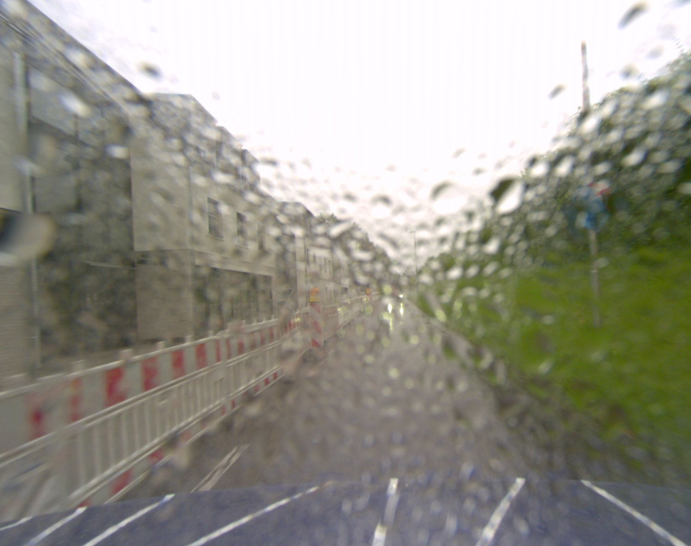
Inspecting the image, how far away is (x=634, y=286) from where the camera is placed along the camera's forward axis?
656cm

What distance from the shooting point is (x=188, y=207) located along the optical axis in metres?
13.1

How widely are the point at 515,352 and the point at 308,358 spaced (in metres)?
4.53

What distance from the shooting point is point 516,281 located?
14480 millimetres

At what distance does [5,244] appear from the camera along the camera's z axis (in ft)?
23.6

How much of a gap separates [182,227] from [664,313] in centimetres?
1279

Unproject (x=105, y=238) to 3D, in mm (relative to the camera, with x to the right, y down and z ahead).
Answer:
(-7471, -1038, 13193)

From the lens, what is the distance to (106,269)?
11.8m

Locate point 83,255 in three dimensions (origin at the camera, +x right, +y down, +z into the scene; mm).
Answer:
(-5991, -367, 9744)

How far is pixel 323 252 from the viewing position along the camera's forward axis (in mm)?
35877

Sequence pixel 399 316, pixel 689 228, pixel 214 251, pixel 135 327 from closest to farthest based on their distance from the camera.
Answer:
1. pixel 689 228
2. pixel 135 327
3. pixel 214 251
4. pixel 399 316

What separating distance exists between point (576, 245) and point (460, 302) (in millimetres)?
7699

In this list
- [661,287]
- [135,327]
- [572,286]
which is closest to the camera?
[661,287]

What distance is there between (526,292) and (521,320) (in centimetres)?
245

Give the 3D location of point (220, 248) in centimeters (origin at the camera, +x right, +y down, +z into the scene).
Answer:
(-457, -90, 1517)

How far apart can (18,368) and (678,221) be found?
12721 millimetres

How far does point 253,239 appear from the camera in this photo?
736 inches

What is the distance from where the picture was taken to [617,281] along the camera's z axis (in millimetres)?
7453

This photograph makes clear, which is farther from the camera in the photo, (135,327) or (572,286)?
(135,327)

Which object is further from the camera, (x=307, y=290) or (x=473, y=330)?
(x=307, y=290)

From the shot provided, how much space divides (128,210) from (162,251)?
5.56ft

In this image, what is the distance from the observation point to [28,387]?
719cm

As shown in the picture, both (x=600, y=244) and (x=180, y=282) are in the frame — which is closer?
(x=600, y=244)
